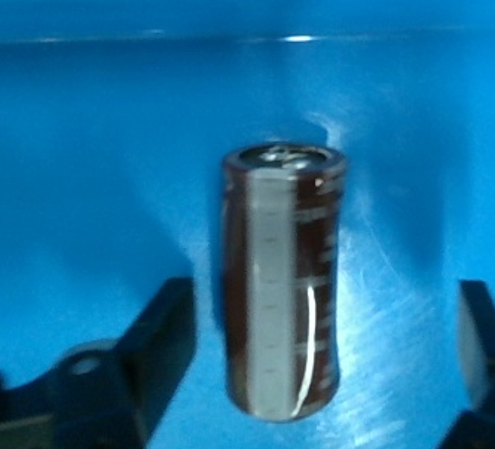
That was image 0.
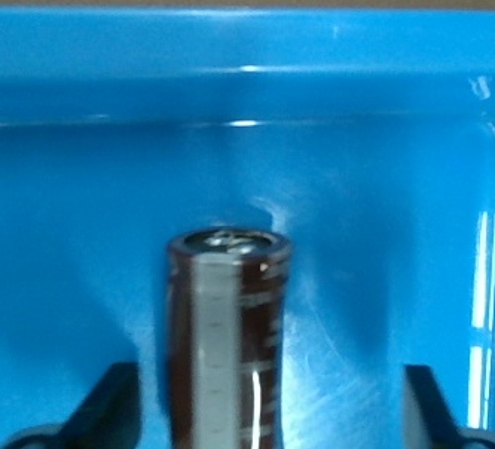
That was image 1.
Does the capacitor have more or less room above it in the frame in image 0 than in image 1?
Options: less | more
less
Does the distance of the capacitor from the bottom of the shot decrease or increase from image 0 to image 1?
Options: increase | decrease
decrease
